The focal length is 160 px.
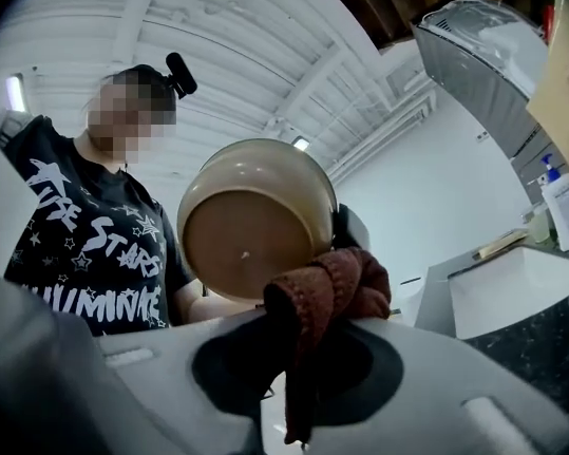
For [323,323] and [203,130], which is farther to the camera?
[203,130]

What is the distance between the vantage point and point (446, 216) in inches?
59.85

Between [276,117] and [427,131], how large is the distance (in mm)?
2186

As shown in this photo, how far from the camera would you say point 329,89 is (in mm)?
1522

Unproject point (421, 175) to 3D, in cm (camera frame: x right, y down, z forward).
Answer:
(193.5, -74.6, 175.9)

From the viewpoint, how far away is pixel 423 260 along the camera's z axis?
174.3 cm

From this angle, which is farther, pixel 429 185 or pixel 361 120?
pixel 361 120

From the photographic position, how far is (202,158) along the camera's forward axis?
206.0 cm

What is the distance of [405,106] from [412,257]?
85.02 inches

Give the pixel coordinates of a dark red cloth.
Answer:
(326, 294)

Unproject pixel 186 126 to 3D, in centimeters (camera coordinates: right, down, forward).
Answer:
(-117.1, -118.0, 156.3)

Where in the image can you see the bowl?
(255,233)

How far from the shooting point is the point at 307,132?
6.883 feet

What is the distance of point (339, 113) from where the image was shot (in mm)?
1706

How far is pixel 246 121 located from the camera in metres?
1.75

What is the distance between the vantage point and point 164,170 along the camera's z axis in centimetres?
199.5

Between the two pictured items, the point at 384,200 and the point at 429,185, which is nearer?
the point at 429,185

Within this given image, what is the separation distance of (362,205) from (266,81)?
7.403ft

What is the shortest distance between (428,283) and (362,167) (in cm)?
253.2
